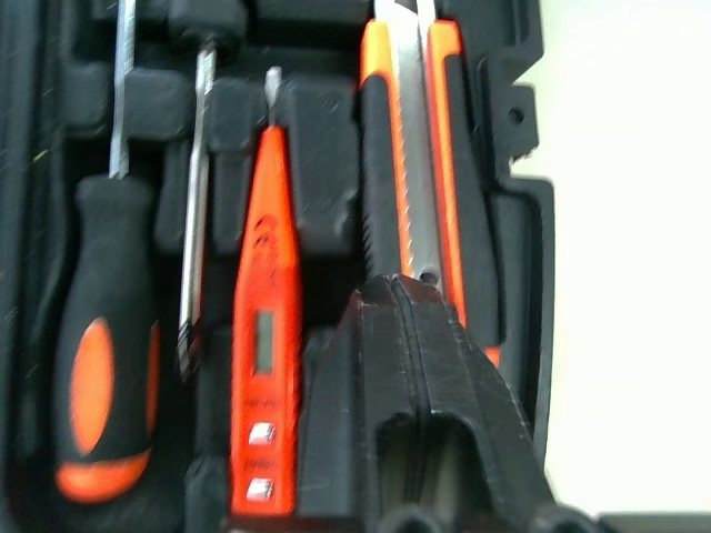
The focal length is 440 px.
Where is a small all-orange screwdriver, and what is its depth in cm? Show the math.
Pixel: (264, 322)
Edges: (235, 290), (300, 292)
Span in the image = sqrt((300 - 235)**2 + (292 - 290)**2) = 65 px
True span ~ 1.7 cm
Depth = focal length * true span / span in the image = 440 * 1.7 / 65 = 11.5 cm
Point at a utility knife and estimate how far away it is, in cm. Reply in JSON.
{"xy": [418, 167], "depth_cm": 12.6}
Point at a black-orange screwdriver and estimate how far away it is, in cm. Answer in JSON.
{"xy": [103, 368], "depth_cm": 10.6}
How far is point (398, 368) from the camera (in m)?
0.063
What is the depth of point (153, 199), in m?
0.119
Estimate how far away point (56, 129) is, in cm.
11.4
